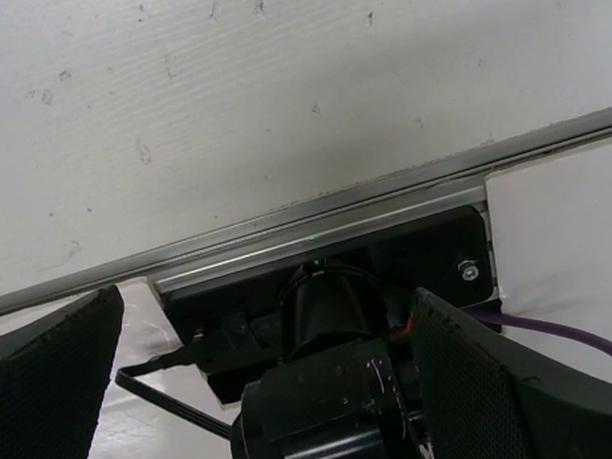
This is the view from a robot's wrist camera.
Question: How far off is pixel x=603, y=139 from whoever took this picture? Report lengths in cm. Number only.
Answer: 29.0

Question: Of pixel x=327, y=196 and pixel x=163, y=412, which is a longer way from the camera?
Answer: pixel x=163, y=412

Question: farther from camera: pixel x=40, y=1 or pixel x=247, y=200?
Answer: pixel x=247, y=200

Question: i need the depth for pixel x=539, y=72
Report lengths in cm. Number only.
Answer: 26.7

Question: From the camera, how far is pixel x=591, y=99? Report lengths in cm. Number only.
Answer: 27.7

